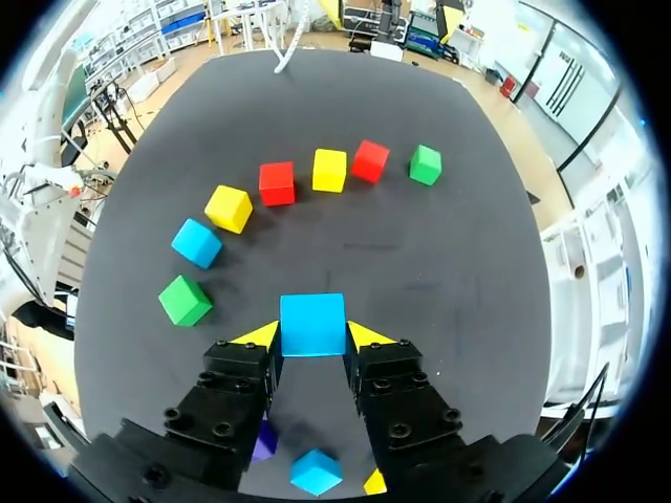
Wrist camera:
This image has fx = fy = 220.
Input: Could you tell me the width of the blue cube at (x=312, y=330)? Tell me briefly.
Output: I'd say 3 centimeters.
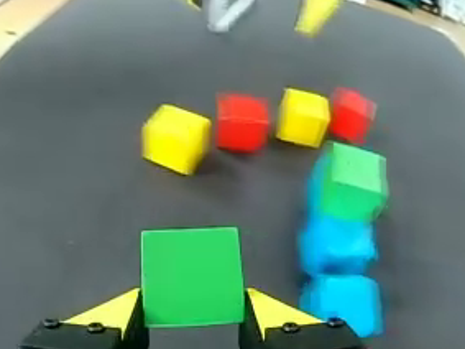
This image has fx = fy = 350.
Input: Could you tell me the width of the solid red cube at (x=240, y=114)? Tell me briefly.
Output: I'd say 4 centimeters.
